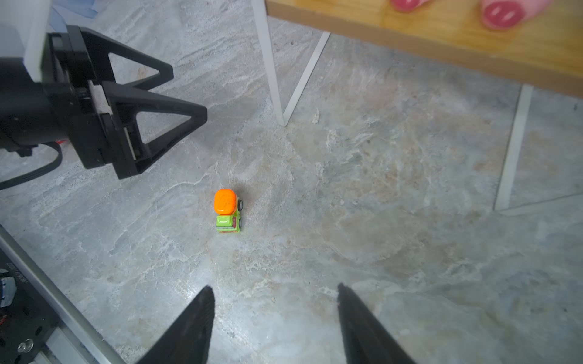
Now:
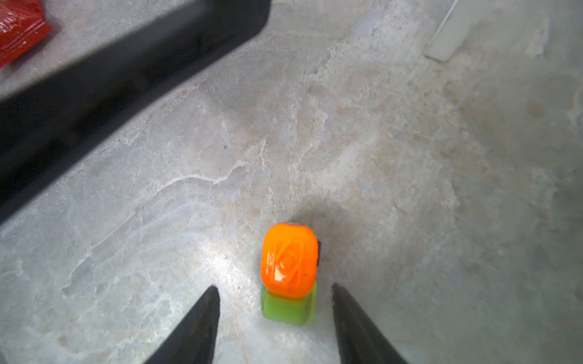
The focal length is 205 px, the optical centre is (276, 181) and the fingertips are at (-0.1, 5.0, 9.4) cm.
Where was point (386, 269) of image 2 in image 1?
[269, 208]
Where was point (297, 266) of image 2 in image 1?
[226, 201]
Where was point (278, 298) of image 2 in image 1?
[221, 215]
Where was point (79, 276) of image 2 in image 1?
[120, 242]
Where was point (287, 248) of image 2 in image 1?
[222, 195]
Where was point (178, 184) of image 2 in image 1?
[176, 187]
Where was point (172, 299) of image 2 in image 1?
[174, 241]
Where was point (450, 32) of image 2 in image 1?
[285, 115]
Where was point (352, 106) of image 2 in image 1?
[253, 145]
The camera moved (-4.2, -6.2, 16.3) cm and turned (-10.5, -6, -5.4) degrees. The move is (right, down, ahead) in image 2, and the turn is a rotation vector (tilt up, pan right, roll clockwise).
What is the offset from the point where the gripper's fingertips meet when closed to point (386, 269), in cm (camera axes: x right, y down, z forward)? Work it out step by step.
In image 1: (269, 208)
Lens distortion: small
Corrected for the turn = (269, 208) rotated by (10.5, 6, 5.4) degrees = (290, 171)
Shift in y = 171 - 269 = -98 px
Pixels from centre = 171 - 181 = -10 px
Depth = (focal length × move down - pixels from centre × move ahead) / shift = (205 × (-6.2) - (-10) × 16.3) / (-98) = (-1271 - (-163)) / (-98) = -1108 / (-98) = 11.3 cm
Right of the camera ≈ 6.1 cm
Down from the camera ≈ 4.6 cm
From the fingertips = (right, down, depth) - fingertips = (6.1, 4.6, 11.3) - (-0.1, 5.0, 9.4) = (6.2, -0.4, 1.9) cm
Between the fingers? no
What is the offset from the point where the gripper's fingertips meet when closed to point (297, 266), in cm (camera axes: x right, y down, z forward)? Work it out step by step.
In image 1: (226, 201)
Lens distortion: small
Corrected for the turn = (226, 201) rotated by (10.5, 6, 5.4) degrees = (248, 160)
Shift in y = 160 - 266 = -106 px
Pixels from centre = 160 - 181 = -21 px
Depth = (focal length × move down - pixels from centre × move ahead) / shift = (205 × (-6.2) - (-21) × 16.3) / (-106) = (-1271 - (-342.3)) / (-106) = -928.7 / (-106) = 8.8 cm
Right of the camera ≈ 0.9 cm
Down from the camera ≈ 3.4 cm
From the fingertips = (right, down, depth) - fingertips = (0.9, 3.4, 8.8) - (-0.1, 5.0, 9.4) = (1.0, -1.6, -0.6) cm
Between the fingers? maybe
